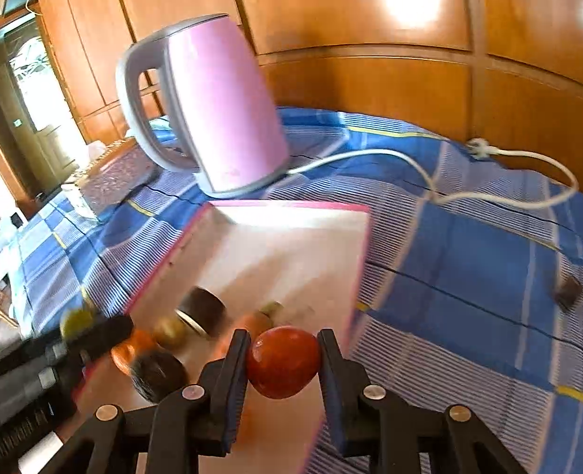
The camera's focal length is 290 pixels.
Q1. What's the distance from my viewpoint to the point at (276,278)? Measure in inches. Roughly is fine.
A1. ~10in

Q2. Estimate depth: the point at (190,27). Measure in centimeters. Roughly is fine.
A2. ~25cm

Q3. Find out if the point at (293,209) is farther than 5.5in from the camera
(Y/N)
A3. Y

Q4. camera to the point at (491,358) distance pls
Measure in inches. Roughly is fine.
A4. ~7in

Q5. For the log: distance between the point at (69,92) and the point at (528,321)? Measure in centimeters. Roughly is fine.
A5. ~164cm

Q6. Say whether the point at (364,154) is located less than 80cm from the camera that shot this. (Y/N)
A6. Y

